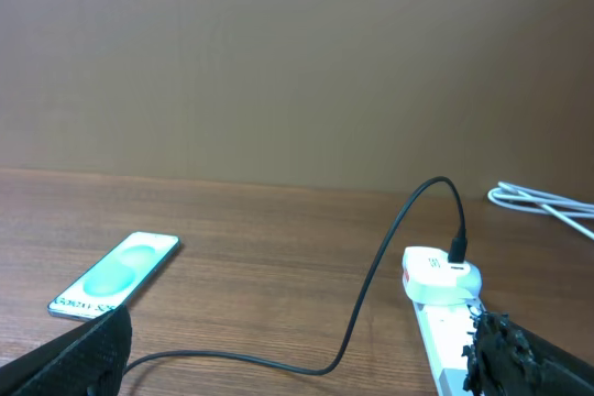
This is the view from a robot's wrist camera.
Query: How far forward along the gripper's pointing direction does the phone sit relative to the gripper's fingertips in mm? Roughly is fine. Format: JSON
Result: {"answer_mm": 220}
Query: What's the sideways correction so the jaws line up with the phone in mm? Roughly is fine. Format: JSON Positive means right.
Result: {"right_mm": -205}
